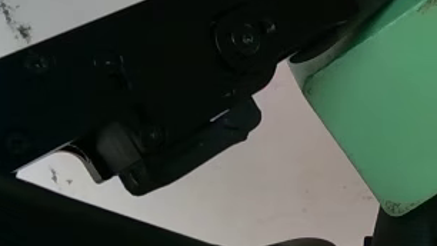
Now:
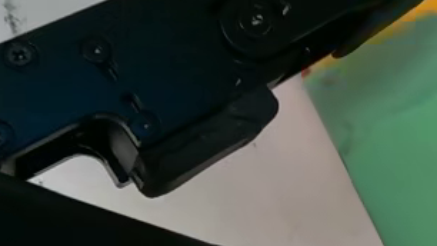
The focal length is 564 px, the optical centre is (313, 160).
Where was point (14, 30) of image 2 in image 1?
[9, 19]
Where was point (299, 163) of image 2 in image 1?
[301, 126]
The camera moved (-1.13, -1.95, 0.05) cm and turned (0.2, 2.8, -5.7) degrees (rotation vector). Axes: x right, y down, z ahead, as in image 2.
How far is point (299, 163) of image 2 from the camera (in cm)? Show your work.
Same point in image 1: (301, 126)
Lens distortion: small
Without the rotation = (301, 126) rotated by (-0.2, -2.8, 5.7) degrees = (277, 126)
Disparity in y = 126 - 163 = -37 px
Pixels from centre = 126 - 160 = -34 px
Depth = (focal length * move down - pixels from centre * move ahead) / disparity = (564 * (-1.95) - (-34) * 0.05) / (-37) = (-1099.8 - (-1.7)) / (-37) = -1098.1 / (-37) = 29.7 cm
